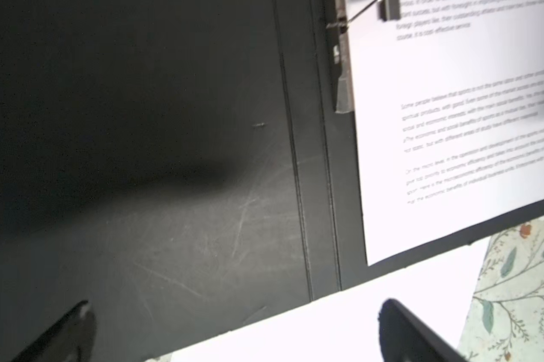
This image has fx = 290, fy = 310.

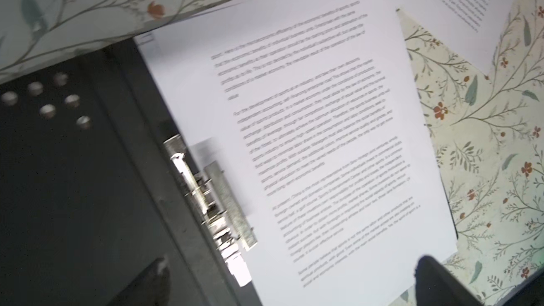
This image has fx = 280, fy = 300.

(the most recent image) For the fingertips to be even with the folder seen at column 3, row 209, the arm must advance 7 cm.
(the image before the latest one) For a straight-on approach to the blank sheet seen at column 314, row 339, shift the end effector 5 cm right and 9 cm down.
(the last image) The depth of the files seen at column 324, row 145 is 25 cm.
